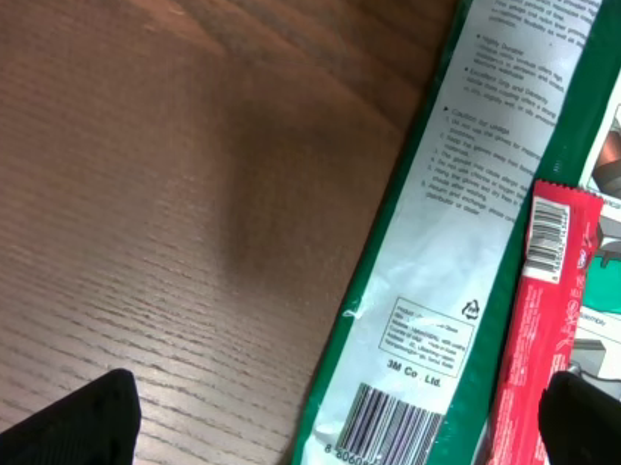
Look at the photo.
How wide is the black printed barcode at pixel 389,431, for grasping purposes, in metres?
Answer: About 0.04 metres
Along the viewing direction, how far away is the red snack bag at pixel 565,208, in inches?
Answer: About 8 inches
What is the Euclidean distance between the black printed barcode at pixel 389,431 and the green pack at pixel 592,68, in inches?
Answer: About 7 inches
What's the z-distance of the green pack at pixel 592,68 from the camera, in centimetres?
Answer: About 20 centimetres
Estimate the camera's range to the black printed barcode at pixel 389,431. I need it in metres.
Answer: About 0.19 metres
